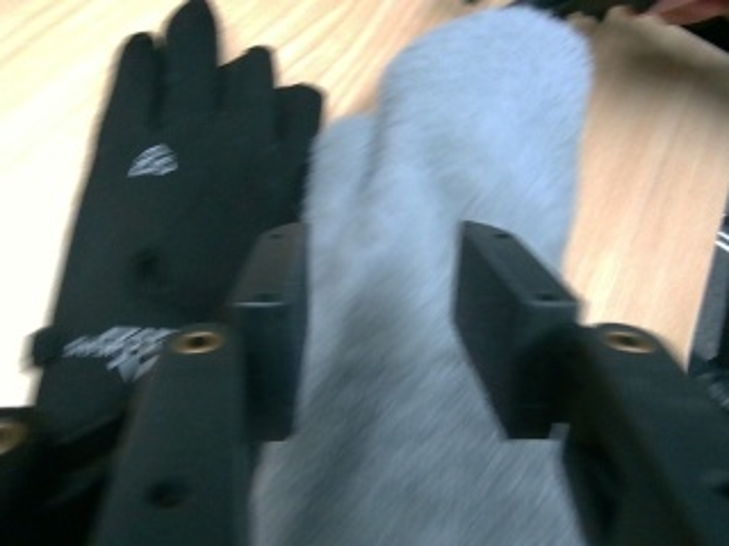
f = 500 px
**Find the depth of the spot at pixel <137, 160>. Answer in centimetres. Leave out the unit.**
19.2

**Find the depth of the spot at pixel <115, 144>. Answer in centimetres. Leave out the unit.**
19.4

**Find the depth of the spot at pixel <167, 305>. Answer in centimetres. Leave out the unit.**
16.6

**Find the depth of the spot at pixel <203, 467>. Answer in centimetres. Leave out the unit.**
5.2

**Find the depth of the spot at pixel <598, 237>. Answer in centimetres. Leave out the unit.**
24.8

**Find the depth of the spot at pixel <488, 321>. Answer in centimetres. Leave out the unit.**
9.2

